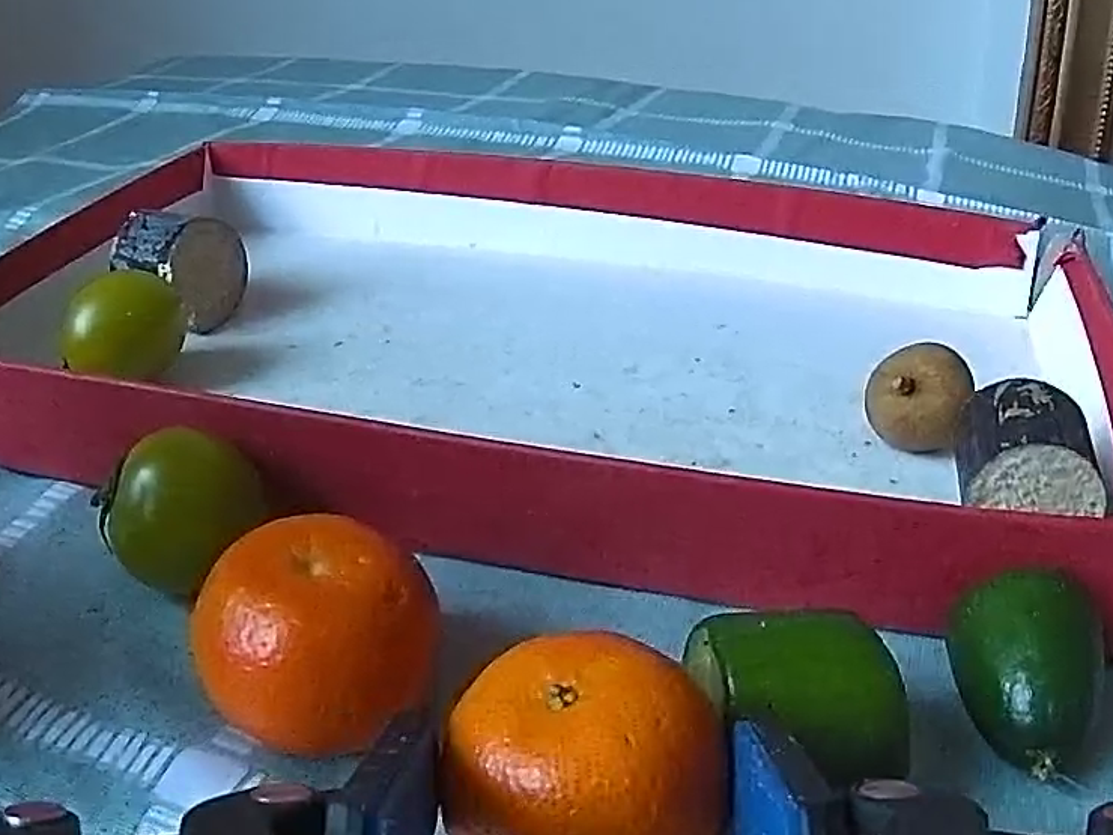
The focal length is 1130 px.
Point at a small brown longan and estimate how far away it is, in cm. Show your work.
Location: (919, 396)
Edges: (898, 451), (935, 344)
Size in pixels = √((935 - 898)² + (451 - 344)²) = 113 px
Actual size ≈ 3.0 cm
Depth = focal length × actual size / size in pixels = 1130 × 3.0 / 113 = 30.0 cm
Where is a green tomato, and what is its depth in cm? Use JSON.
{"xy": [122, 324], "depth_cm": 28.5}
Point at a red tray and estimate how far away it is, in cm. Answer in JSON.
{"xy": [536, 509], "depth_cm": 22.9}
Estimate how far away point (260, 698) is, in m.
0.18
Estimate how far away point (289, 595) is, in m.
0.18
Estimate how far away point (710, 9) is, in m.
0.88
